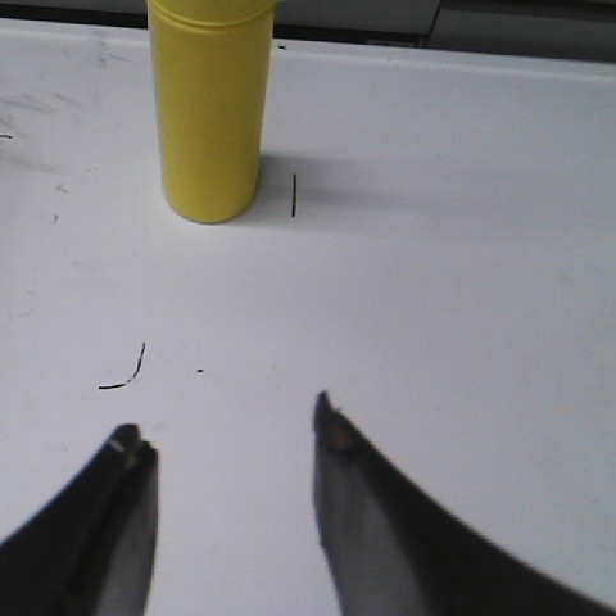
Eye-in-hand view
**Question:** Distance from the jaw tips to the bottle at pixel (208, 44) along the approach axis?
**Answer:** 21.0 centimeters

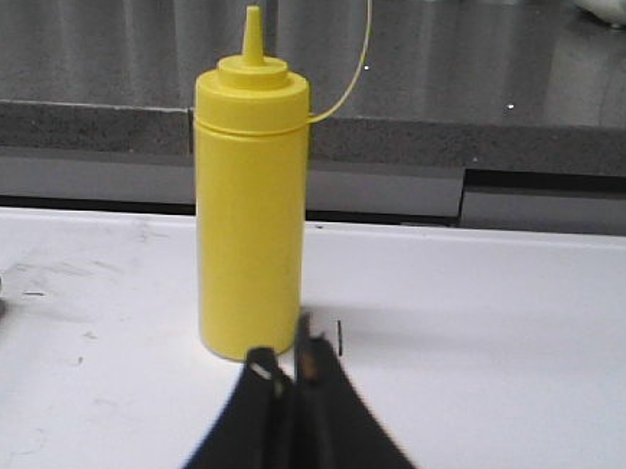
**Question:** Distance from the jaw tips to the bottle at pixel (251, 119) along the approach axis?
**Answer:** 24.8 centimeters

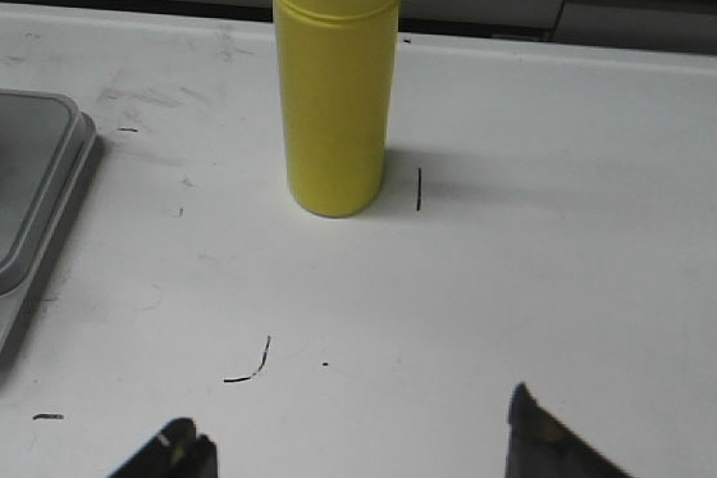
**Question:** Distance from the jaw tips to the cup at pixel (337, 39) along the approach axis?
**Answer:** 20.9 centimeters

